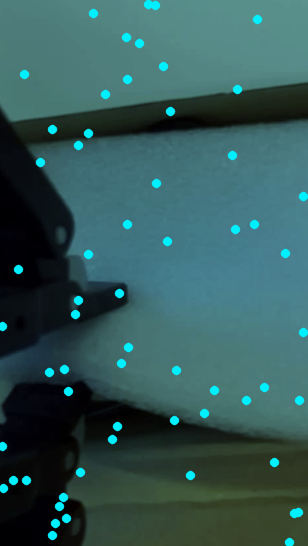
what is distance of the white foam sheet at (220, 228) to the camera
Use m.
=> About 0.194 meters
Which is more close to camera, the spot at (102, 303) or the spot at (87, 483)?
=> The spot at (102, 303)
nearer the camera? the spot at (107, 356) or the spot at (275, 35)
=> The spot at (107, 356)
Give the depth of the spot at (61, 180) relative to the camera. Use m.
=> About 0.208 meters
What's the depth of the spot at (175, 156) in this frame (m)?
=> About 0.206 meters
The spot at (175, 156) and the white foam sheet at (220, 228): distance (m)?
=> About 0.039 meters
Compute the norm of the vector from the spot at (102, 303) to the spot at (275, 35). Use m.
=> About 0.151 meters
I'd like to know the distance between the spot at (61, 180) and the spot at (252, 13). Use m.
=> About 0.118 meters
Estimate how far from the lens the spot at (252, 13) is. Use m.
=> About 0.214 meters
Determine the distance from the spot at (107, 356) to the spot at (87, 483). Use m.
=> About 0.064 meters
